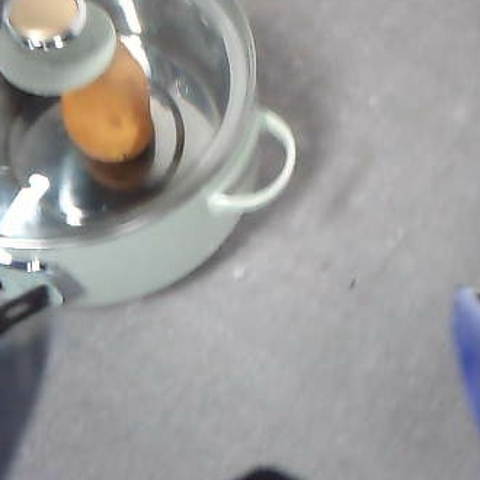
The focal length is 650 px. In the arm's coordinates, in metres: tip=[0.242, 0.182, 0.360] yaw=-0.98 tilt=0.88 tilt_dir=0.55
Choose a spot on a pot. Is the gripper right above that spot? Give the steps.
Pot: at (143, 249)
Going straight down, the gripper lands at: (221, 470)
Gap right in the picture: about -0.053 m
Gap up in the picture: about 0.111 m
Picture right, in the arm's axes = (cos(yaw), sin(yaw)) = (cos(-0.98), sin(-0.98)) = (0.557, -0.830)
Picture up, in the arm's axes = (-sin(yaw), cos(yaw)) = (0.830, 0.557)
Move = gap right * picture right + gap up * picture up = -0.053 * (0.557, -0.830) + 0.111 * (0.830, 0.557) = (0.063, 0.106) m
New position = tip + move = (0.242, 0.182) + (0.063, 0.106) = (0.305, 0.288) m
Length of the move = sqrt(0.063^2 + 0.106^2) = 0.123 m
Lined up (within 0.02 m)? 0.123 >= 0.02, so no
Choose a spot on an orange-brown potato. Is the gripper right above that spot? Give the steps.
Orange-brown potato: at (109, 117)
Going straight down, the gripper lands at: (221, 470)
Gap right in the picture: about -0.085 m
Gap up in the picture: about 0.207 m
Picture right, in the arm's axes = (cos(yaw), sin(yaw)) = (cos(-0.98), sin(-0.98)) = (0.557, -0.830)
Picture up, in the arm's axes = (-sin(yaw), cos(yaw)) = (0.830, 0.557)
Move = gap right * picture right + gap up * picture up = -0.085 * (0.557, -0.830) + 0.207 * (0.830, 0.557) = (0.124, 0.186) m
New position = tip + move = (0.242, 0.182) + (0.124, 0.186) = (0.366, 0.368) m
Length of the move = sqrt(0.124^2 + 0.186^2) = 0.224 m
Lined up (within 0.02 m)? 0.224 >= 0.02, so no
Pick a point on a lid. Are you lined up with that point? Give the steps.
Lid: at (185, 16)
Going straight down, the gripper lands at: (221, 470)
Gap right in the picture: about -0.039 m
Gap up in the picture: about 0.287 m
Picture right, in the arm's axes = (cos(yaw), sin(yaw)) = (cos(-0.98), sin(-0.98)) = (0.557, -0.830)
Picture up, in the arm's axes = (-sin(yaw), cos(yaw)) = (0.830, 0.557)
Move = gap right * picture right + gap up * picture up = -0.039 * (0.557, -0.830) + 0.287 * (0.830, 0.557) = (0.216, 0.192) m
New position = tip + move = (0.242, 0.182) + (0.216, 0.192) = (0.458, 0.374) m
Length of the move = sqrt(0.216^2 + 0.192^2) = 0.289 m
Lined up (within 0.02 m)? 0.289 >= 0.02, so no
